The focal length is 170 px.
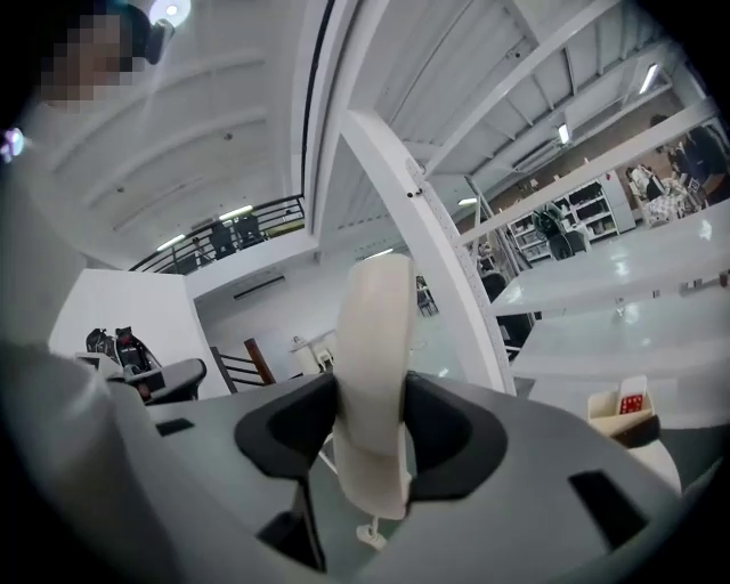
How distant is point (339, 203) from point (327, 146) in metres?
0.860

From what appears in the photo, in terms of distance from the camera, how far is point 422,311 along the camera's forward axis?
18.468ft

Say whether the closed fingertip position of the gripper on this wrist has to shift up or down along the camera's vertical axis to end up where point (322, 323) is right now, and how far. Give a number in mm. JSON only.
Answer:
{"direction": "down", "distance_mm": 783}

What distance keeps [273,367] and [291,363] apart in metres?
0.457

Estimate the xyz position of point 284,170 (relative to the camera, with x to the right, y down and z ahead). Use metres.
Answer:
(-2.203, -3.151, 3.715)

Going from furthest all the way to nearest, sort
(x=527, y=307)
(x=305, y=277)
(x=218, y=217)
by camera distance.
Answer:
(x=218, y=217)
(x=305, y=277)
(x=527, y=307)

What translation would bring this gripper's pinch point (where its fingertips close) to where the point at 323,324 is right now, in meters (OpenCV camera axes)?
(-1.139, 0.813, 4.132)

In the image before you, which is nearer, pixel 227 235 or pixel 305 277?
pixel 227 235

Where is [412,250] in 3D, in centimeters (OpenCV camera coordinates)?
(27.0, -24.8, 102.8)

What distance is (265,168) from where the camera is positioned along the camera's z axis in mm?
4427

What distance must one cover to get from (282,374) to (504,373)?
4.322m

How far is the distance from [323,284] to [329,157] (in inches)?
131.48

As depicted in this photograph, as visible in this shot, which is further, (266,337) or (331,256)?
(331,256)

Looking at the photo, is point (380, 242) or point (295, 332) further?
point (380, 242)

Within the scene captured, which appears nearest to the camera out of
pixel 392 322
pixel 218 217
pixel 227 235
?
pixel 392 322

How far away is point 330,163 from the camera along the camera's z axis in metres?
1.431

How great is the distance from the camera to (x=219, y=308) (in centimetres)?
335.2

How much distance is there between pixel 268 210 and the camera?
3.363 metres

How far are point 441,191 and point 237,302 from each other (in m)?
5.584

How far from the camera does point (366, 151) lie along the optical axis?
0.953 metres

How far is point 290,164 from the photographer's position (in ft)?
11.884

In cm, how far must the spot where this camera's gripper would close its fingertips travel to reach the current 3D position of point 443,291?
94.9

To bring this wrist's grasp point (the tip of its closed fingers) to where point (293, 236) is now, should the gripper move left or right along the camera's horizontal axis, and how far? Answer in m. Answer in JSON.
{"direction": "left", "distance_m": 1.405}

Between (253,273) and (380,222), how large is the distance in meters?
2.938

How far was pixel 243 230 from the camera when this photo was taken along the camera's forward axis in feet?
9.863

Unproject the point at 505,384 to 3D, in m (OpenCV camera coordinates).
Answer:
(0.890, 0.614, 0.856)

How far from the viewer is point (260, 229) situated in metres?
3.140
